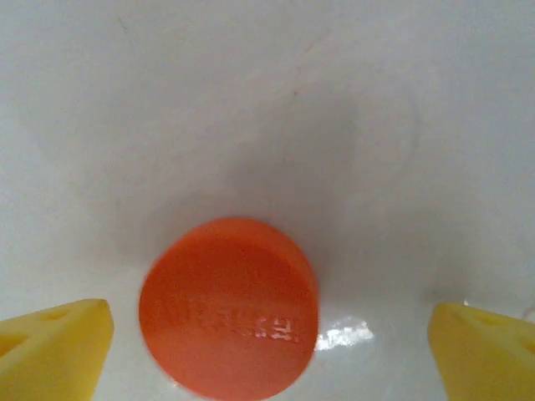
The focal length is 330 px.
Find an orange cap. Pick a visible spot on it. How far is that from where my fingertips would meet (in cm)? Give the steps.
Where the fingertips would meet: pixel (270, 317), depth ~ 9.4 cm
Orange cap: pixel (228, 307), depth ~ 8.9 cm
Ahead = object depth - fingertip depth = 8.9 - 9.4 = -0.5 cm
Right of the fingertips ~ -1.1 cm
Down from the fingertips ~ -0.5 cm
Distance = sqrt(ahead**2 + right**2 + down**2) = sqrt((-0.5)**2 + (-1.1)**2 + (-0.5)**2) = 1.3 cm
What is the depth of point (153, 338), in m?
0.09
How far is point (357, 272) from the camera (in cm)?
10.1
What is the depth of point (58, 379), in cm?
7.2
